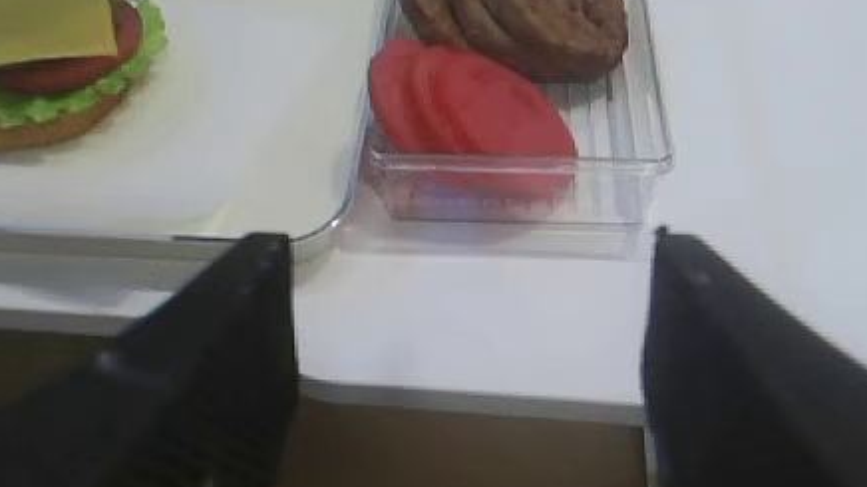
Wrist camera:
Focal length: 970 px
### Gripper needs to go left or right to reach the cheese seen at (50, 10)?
Left.

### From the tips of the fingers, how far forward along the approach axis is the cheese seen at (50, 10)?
37.4 centimetres.

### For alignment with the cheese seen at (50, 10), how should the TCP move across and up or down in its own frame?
Left by 21.1 centimetres, down by 7.0 centimetres.

